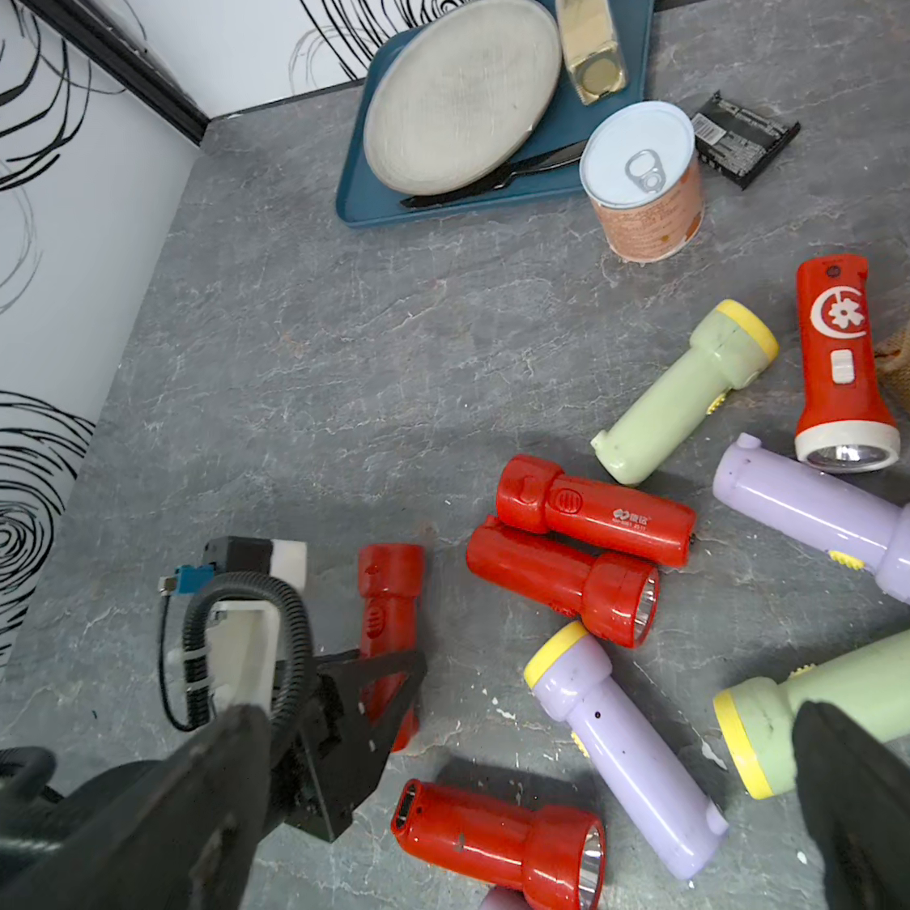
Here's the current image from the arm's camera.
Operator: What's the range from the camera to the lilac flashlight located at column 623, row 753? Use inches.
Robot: 11.1
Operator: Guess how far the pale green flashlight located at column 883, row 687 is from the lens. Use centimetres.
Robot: 24.8
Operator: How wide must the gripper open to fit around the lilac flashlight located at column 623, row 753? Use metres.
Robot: 0.036
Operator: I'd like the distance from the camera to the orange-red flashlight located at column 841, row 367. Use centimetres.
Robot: 29.0
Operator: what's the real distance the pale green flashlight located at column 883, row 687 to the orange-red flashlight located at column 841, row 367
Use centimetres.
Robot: 14.7
